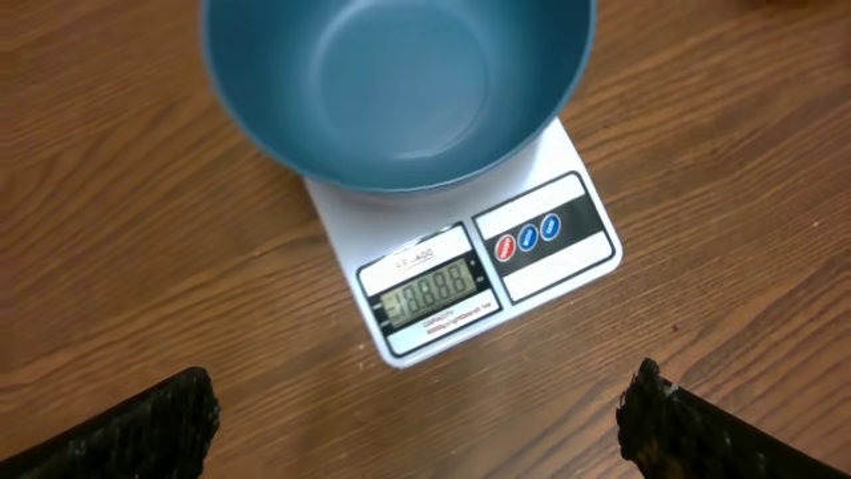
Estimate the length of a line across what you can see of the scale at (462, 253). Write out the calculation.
Actual size ~ 15.3 cm
Opposite edges: (346, 278), (587, 171)
Size in the image = sqrt((587 - 346)**2 + (278 - 171)**2) = 264 px
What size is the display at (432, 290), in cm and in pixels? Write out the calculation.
Actual size ~ 5.2 cm
Opposite edges: (387, 312), (470, 273)
Size in the image = sqrt((470 - 387)**2 + (312 - 273)**2) = 92 px
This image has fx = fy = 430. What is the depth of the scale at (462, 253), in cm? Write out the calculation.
Distance = focal length * actual size / size in the image = 430 * 15.3 / 264 = 24.9 cm
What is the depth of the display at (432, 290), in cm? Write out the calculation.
Distance = focal length * actual size / size in the image = 430 * 5.2 / 92 = 24.3 cm
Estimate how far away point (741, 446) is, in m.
0.064
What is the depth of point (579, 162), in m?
0.254
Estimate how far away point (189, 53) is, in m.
0.296
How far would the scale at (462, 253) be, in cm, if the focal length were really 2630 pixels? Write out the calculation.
Distance = focal length * actual size / size in the image = 2630 * 15.3 / 264 = 152.4 cm
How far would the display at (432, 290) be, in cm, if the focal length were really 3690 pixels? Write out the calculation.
Distance = focal length * actual size / size in the image = 3690 * 5.2 / 92 = 208.6 cm
